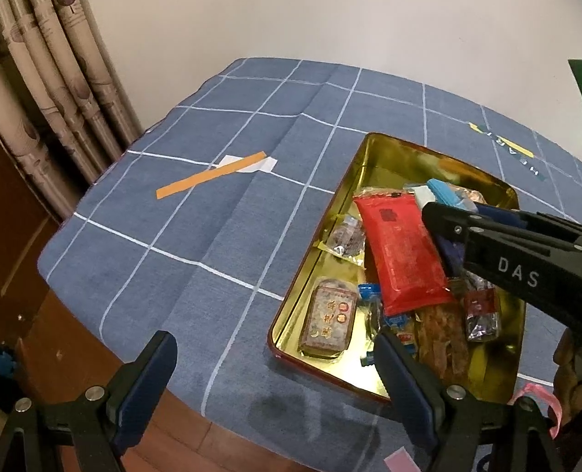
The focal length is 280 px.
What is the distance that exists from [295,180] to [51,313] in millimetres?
1071

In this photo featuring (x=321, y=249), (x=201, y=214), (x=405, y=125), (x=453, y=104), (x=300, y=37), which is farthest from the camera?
(x=300, y=37)

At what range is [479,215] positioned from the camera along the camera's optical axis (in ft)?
0.435

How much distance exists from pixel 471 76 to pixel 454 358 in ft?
1.657

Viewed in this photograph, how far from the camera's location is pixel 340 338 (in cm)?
18.2

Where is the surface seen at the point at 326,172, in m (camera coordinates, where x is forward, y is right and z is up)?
(0.307, 0.039, 0.071)

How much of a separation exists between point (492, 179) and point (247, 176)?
0.881 ft

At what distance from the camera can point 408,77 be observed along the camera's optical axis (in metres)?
0.458

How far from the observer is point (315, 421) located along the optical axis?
0.169 metres

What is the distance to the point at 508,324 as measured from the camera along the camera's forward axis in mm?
169

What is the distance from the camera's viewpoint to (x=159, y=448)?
533 millimetres

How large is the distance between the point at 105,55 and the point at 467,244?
1043 millimetres

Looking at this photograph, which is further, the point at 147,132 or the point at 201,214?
the point at 147,132

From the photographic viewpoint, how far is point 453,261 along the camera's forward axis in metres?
0.219

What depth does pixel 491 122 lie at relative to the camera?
387mm

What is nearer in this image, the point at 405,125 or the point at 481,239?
the point at 481,239

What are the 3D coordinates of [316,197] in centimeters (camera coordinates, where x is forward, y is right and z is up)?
(28.5, 2.6, 3.9)

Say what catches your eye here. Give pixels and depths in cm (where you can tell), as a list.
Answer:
- orange tape strip (210,175): 31.6 cm
- blue wrapper (444,192): 16.4 cm
- curtain (48,85)
- long red packet (400,249): 20.5 cm
